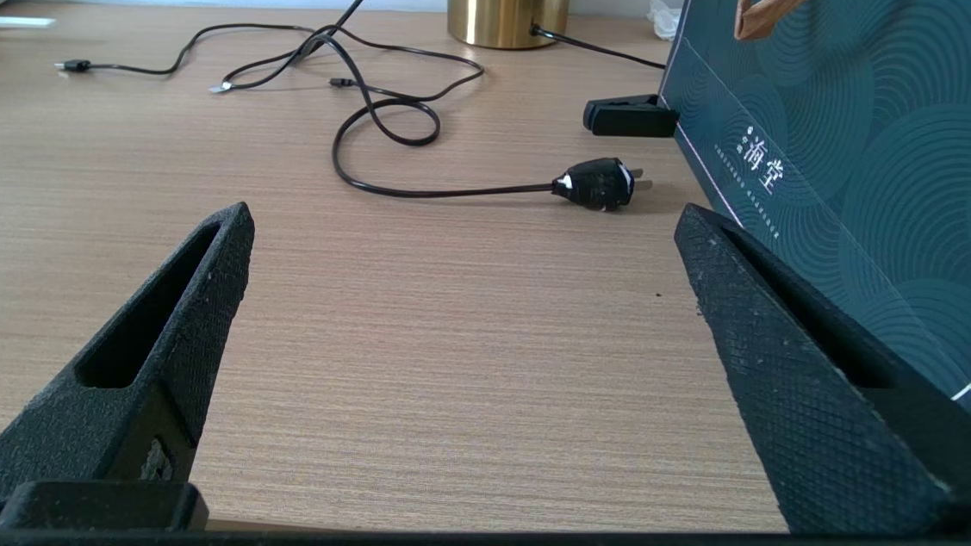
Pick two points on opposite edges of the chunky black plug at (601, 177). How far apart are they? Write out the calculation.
Physical size ≈ 2.8 cm
Endpoints: (601, 158), (601, 209)
Apparent size = 209 - 158 = 51 px
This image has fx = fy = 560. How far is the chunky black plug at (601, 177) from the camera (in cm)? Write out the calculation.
Distance = focal length * physical size / apparent size = 560 * 2.8 / 51 = 30.7 cm
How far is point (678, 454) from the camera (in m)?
0.198
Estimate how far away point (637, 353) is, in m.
0.234
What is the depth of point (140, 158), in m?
0.363
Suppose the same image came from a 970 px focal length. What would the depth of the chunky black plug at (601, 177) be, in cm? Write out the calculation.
Distance = focal length * physical size / apparent size = 970 * 2.8 / 51 = 53.3 cm
